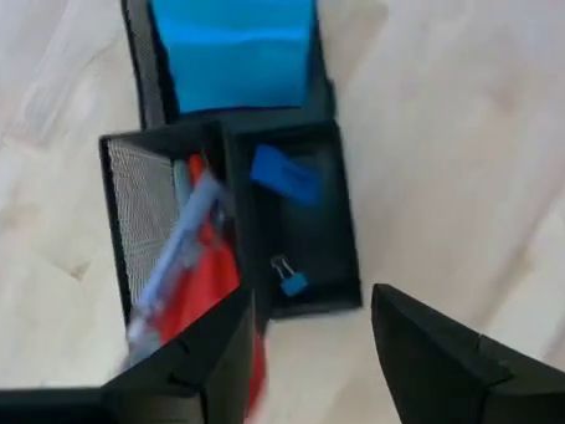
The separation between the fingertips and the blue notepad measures 147 millimetres.
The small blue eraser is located 137 millimetres from the end effector's fingertips.
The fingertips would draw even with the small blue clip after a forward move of 133 millimetres.
